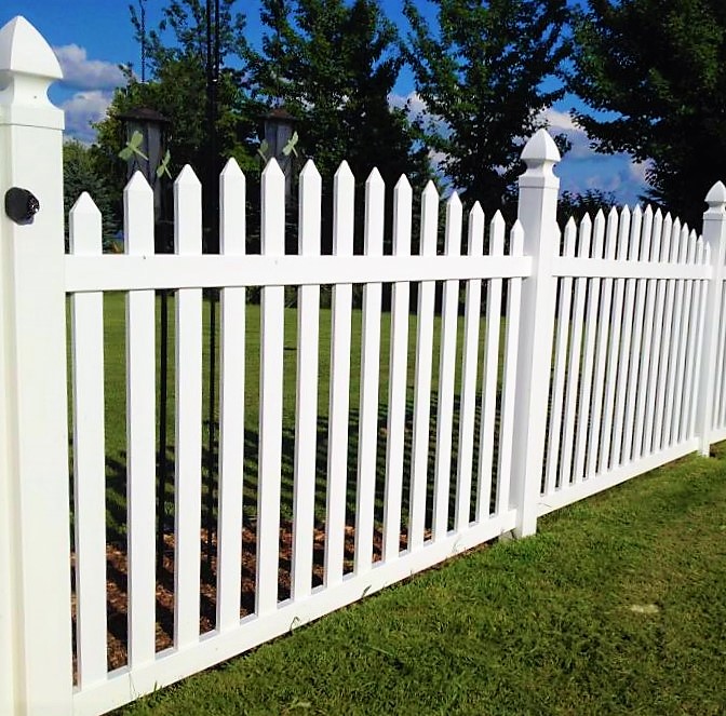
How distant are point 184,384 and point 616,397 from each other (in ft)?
11.0

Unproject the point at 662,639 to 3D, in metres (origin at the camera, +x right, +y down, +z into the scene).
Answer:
(1.16, 1.09, 3.05)

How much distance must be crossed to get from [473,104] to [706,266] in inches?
840

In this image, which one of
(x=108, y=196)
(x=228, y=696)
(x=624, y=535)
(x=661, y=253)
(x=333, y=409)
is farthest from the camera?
(x=108, y=196)

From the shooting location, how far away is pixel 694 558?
3873 mm

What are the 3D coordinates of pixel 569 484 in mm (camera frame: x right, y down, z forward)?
(1202, 734, 4574)

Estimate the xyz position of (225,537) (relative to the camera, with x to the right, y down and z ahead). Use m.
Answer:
(-0.46, 0.60, 2.65)

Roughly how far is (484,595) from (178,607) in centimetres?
141

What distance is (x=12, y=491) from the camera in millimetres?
2043

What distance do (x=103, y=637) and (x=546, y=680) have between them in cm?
148

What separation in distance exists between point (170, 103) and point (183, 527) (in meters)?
30.5

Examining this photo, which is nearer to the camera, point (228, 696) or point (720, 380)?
point (228, 696)

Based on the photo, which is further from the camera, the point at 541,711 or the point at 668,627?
the point at 668,627

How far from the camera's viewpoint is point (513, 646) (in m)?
2.94

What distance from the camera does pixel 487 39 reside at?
26203mm

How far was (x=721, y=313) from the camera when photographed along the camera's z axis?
19.6 feet

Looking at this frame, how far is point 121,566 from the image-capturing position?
3533mm

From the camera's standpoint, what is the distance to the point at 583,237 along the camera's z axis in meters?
4.22

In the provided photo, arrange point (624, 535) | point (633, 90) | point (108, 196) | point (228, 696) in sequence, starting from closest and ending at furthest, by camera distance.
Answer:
point (228, 696) → point (624, 535) → point (633, 90) → point (108, 196)

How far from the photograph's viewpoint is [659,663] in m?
2.87

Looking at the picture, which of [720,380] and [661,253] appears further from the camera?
[720,380]

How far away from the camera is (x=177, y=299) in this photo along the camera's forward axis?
2.34 meters

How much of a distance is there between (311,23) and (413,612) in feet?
91.2
